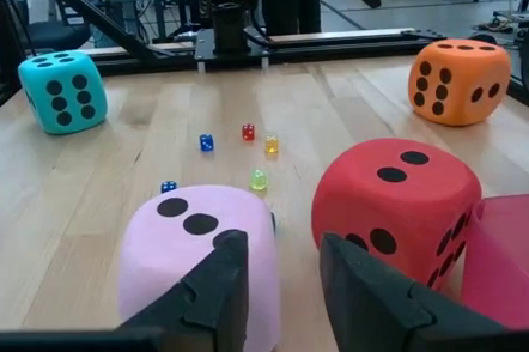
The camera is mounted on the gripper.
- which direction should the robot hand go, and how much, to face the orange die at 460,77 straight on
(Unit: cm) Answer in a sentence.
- Aiming the tool tip at the orange die at 460,77 without moving forward requires 21.6 cm right and 1.6 cm up.
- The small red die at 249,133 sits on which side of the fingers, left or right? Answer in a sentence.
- The small red die at 249,133 lies to the gripper's left.
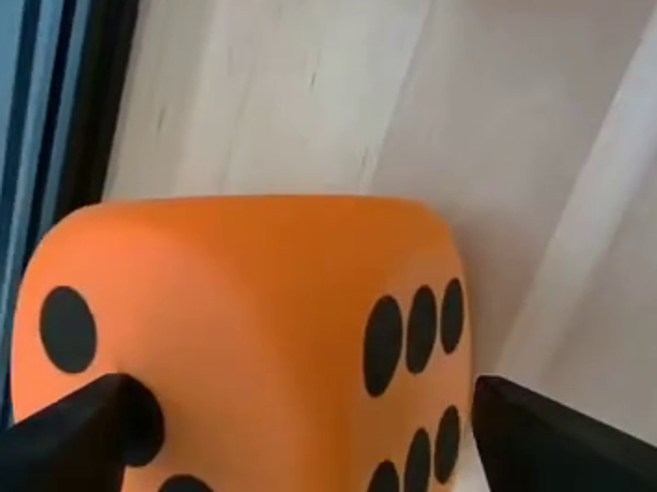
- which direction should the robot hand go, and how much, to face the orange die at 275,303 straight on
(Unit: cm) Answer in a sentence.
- Aiming the tool tip at the orange die at 275,303 without moving forward requires 0.5 cm left and 2.2 cm up.
